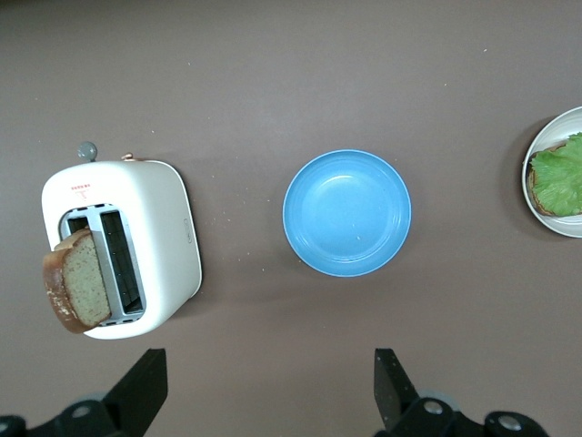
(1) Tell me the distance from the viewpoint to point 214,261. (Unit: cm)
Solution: 58.9cm or so.
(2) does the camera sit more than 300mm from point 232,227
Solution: yes
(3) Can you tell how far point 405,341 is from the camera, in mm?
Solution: Looks like 596mm.
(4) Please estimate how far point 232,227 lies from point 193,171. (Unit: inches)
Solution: It comes to 4.3in.
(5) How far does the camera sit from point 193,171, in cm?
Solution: Roughly 56.9cm from the viewpoint.
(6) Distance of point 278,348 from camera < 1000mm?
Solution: yes
